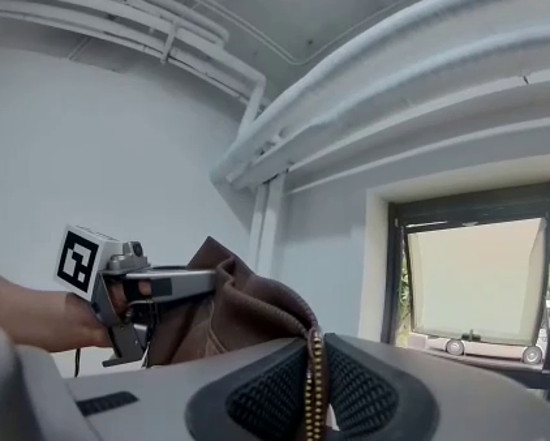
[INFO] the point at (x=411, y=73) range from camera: 52.2 centimetres.
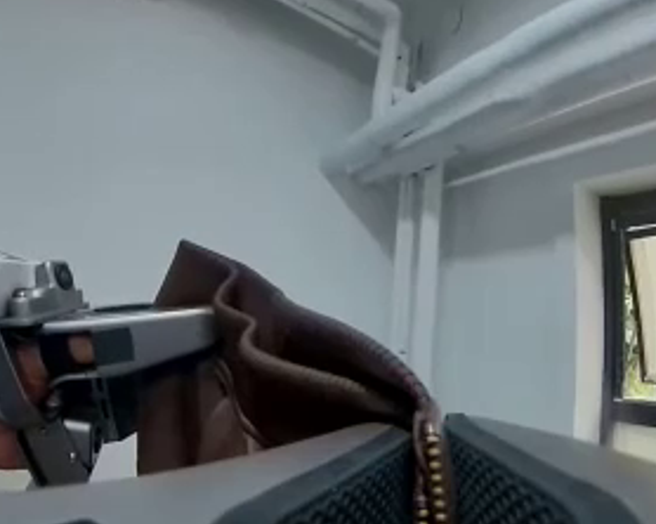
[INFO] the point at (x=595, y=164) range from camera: 105.5 centimetres.
